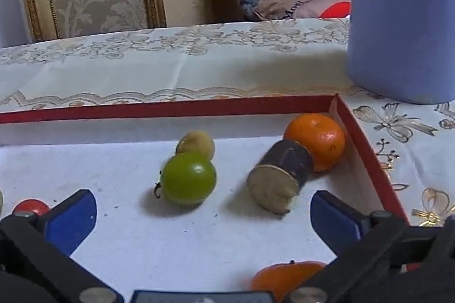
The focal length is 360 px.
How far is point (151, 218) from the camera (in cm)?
22.3
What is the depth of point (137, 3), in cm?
105.4
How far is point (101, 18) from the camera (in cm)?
99.7
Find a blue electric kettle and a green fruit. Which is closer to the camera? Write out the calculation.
Blue electric kettle: pixel (415, 19), depth ≈ 29.5 cm
Green fruit: pixel (188, 178), depth ≈ 21.8 cm
Depths: 21.8 < 29.5
Answer: green fruit
